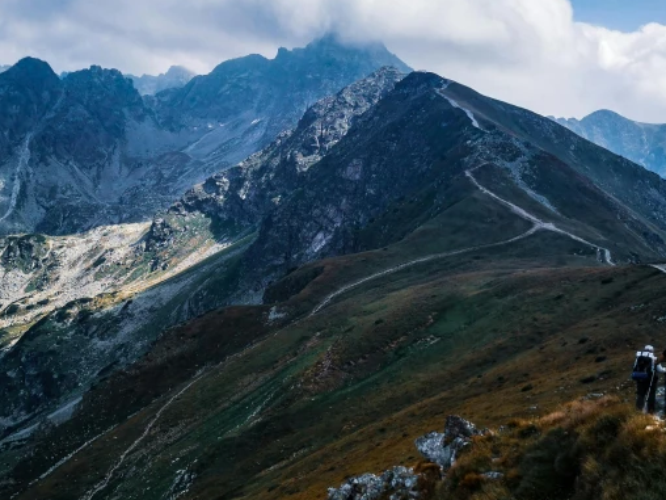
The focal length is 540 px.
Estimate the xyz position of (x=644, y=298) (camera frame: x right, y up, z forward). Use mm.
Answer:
(45288, -7225, 77606)

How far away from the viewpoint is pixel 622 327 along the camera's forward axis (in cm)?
6937

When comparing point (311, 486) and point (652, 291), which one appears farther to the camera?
point (652, 291)

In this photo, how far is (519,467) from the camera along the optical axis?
16.0 metres

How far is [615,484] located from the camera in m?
12.0

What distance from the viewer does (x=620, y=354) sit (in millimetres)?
58840

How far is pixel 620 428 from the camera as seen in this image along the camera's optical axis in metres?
14.0

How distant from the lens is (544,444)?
16386 millimetres

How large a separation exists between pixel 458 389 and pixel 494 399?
15.9 m

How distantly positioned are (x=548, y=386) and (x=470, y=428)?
3288 cm

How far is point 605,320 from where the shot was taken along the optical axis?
76.0 meters

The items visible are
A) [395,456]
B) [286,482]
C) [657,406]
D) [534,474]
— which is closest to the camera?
[534,474]

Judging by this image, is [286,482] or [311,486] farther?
[286,482]

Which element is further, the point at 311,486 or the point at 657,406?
the point at 311,486

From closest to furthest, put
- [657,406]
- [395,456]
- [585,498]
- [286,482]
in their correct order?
[585,498]
[657,406]
[395,456]
[286,482]

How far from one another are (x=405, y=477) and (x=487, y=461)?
22.9 feet

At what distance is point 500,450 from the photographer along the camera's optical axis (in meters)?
19.1

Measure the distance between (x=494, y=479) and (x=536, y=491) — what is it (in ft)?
6.95

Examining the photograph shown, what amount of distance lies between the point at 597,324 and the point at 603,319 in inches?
94.6

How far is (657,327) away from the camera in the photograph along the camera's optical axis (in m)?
65.3

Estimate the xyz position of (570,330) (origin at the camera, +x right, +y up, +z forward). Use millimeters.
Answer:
(35022, -11936, 78292)

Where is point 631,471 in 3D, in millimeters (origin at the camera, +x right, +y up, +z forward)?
(6896, -5142, 12071)

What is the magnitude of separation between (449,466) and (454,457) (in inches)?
22.0
